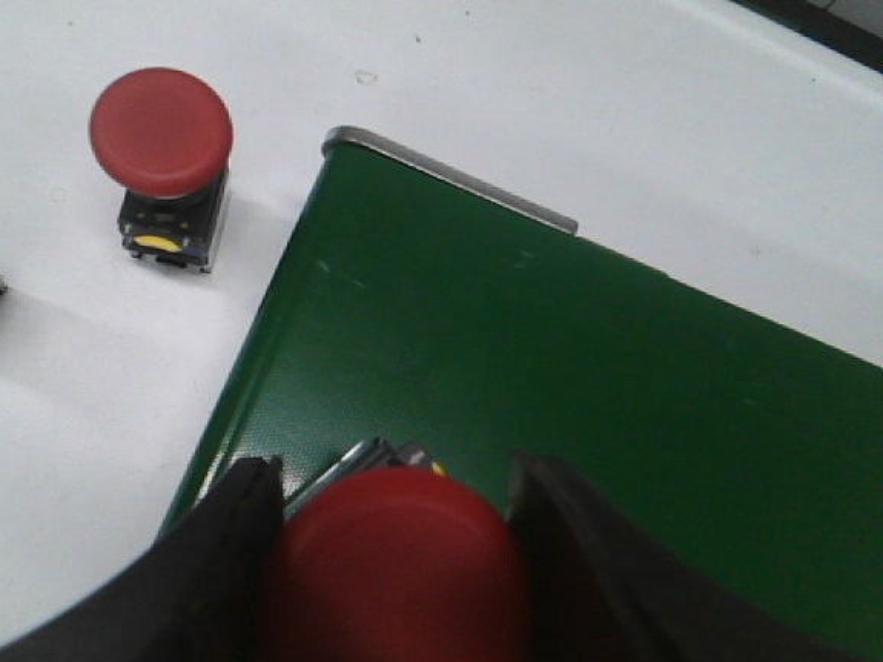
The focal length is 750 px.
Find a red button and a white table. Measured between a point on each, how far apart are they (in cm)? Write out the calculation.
Red button: pixel (400, 592), depth: about 10.1 cm
White table: pixel (39, 446), depth: about 25.6 cm
Gap across the image: about 12.0 cm
Depth gap = 25.6 - 10.1 = 15.5 cm
Total distance = sqrt(gap across the image^2 + depth gap^2) = sqrt(12.0^2 + 15.5^2) = 19.6 cm
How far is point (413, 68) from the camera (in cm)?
31.7
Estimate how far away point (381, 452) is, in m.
0.201
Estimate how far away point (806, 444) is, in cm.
22.9
